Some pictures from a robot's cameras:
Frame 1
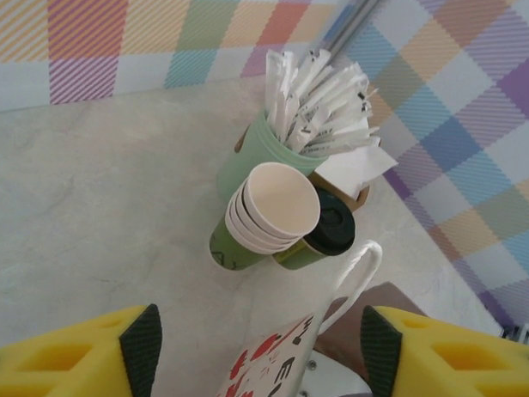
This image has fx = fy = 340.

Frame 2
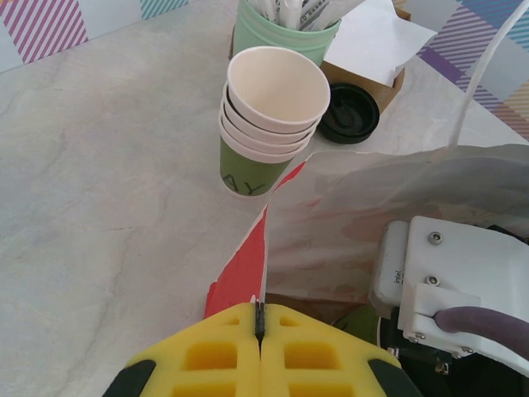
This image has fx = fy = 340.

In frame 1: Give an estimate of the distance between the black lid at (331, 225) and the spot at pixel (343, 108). About 146 millimetres.
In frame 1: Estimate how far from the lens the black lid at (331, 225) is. Roughly 417 millimetres.
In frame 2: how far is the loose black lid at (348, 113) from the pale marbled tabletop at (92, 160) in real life Approximately 337 millimetres.
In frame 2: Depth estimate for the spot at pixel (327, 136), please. That's 462 millimetres.
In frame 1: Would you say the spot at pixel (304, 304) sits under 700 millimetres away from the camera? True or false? True.
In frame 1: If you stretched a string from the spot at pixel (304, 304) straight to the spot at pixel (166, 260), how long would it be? 205 millimetres or so.
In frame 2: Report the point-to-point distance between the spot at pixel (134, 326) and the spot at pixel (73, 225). Straight line: 121 millimetres.
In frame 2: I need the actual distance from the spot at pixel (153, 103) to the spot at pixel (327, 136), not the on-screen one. About 236 millimetres apart.
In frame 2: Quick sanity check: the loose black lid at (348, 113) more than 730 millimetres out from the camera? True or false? False.
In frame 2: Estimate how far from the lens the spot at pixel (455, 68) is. The depth is 663 millimetres.
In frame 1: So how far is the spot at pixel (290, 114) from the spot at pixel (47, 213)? Looks like 298 millimetres.
